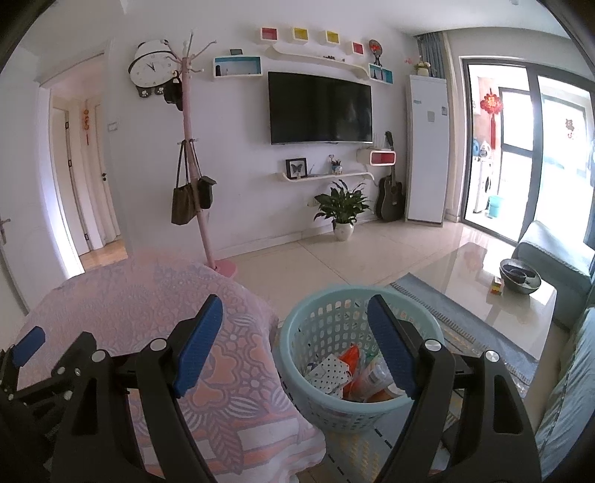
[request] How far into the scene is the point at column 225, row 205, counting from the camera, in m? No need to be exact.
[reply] 1.71
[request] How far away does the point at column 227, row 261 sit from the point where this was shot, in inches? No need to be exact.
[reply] 70
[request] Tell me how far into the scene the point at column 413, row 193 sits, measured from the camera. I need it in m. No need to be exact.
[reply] 2.23
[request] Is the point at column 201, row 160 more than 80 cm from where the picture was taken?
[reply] yes
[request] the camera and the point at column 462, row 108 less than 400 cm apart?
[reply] yes
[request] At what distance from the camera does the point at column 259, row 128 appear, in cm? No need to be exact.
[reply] 159
